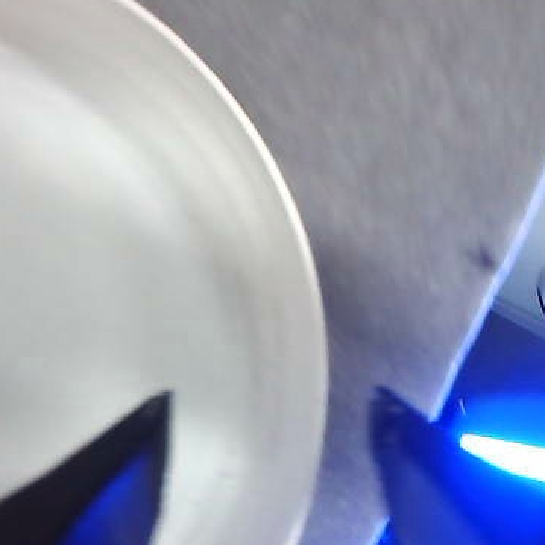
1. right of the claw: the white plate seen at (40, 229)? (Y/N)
N
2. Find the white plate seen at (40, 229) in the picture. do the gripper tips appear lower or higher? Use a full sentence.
The gripper tips are lower in the picture.
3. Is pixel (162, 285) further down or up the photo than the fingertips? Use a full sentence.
In the photo, pixel (162, 285) appears further up.
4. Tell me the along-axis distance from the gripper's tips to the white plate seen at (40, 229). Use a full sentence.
In the gripper's forward direction, the gap from the tips to the white plate seen at (40, 229) measures 7 cm.
